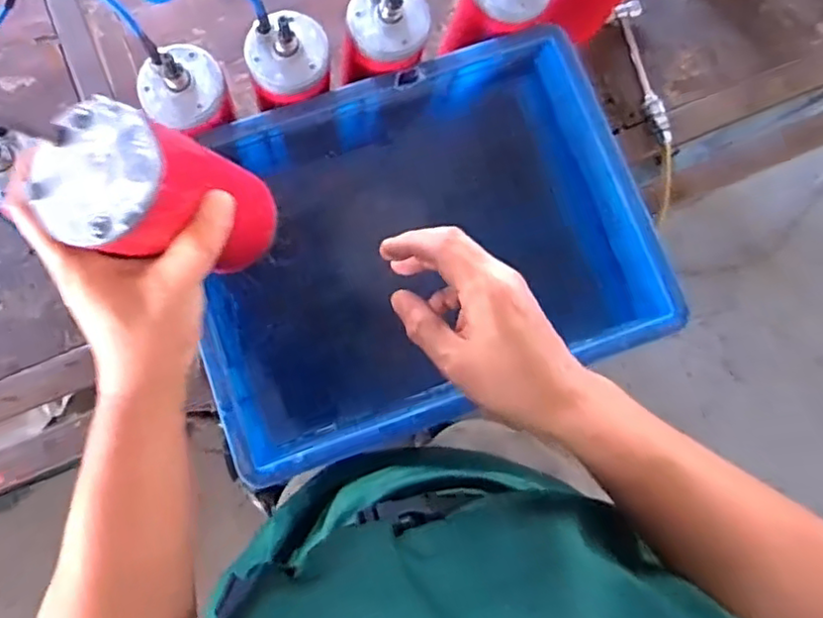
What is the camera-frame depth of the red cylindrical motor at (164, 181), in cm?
39.3
